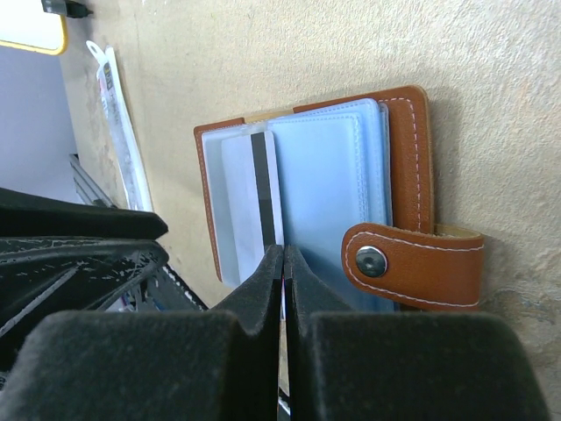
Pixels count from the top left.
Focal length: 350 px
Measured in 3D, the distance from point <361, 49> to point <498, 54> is 4.4 cm.
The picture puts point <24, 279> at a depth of 13.8 cm.
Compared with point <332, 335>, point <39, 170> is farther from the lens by 59.1 cm.
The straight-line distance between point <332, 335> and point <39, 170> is 75.3 cm.
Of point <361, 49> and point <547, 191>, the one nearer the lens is point <547, 191>.
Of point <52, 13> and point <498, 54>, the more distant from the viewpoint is point <52, 13>.
